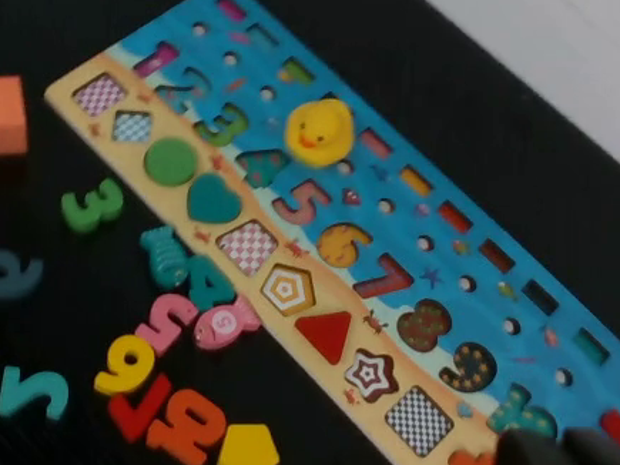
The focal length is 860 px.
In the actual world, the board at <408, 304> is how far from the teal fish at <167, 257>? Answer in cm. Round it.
roughly 17 cm

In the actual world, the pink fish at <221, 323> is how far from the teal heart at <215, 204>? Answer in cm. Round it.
roughly 9 cm

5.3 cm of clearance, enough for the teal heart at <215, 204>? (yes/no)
yes

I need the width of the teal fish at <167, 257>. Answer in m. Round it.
The teal fish at <167, 257>: about 0.02 m.

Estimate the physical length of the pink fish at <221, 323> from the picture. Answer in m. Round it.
Best guess, 0.04 m.

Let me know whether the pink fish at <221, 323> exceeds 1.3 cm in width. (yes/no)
yes

